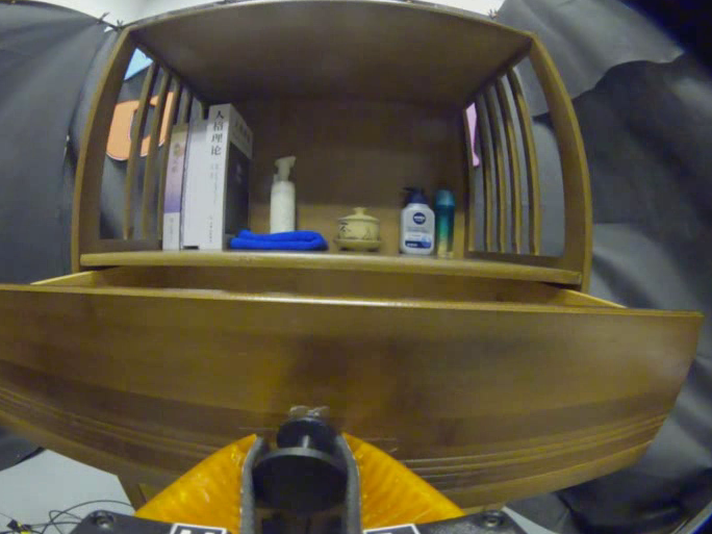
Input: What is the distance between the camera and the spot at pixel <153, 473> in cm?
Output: About 12.6 centimetres.
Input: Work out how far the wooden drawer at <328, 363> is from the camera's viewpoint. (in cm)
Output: About 13.3 centimetres.
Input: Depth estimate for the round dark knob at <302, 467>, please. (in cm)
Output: About 9.4 centimetres.
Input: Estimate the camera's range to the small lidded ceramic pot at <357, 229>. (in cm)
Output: About 55.3 centimetres.
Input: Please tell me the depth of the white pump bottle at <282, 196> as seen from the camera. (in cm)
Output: About 57.6 centimetres.
